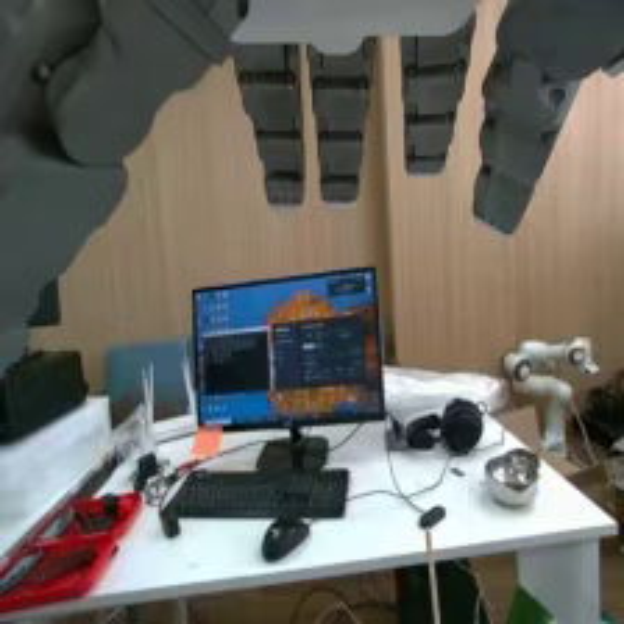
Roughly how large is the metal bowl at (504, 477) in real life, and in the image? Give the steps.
Actual size ≈ 11.0 cm
Opposite edges: (486, 477), (539, 477)
Size in the image = 539 - 486 = 53 px
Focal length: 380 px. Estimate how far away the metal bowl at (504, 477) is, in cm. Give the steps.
Depth = focal length · actual size / size in the image = 380 · 11.0 / 53 = 78.9 cm
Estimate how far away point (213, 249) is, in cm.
282.6
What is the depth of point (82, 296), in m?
2.818
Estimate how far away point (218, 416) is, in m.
1.124
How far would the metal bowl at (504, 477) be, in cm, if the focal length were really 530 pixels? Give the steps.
Depth = focal length · actual size / size in the image = 530 · 11.0 / 53 = 110.0 cm
